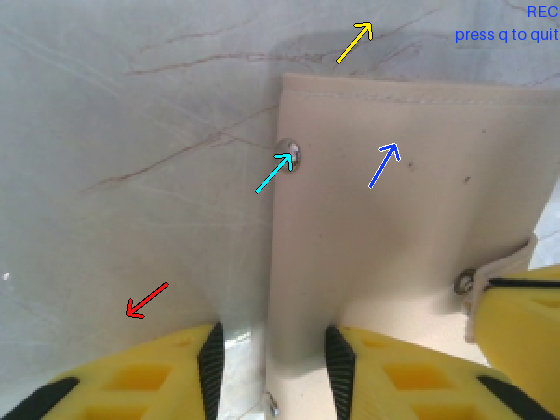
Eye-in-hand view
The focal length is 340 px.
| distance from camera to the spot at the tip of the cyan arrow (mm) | 70 |
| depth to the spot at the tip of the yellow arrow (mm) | 76 |
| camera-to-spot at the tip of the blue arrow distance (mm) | 72 |
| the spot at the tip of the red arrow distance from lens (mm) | 80 |
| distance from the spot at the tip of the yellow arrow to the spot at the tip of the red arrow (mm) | 86 |
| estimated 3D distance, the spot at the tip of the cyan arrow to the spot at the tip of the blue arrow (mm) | 22 |
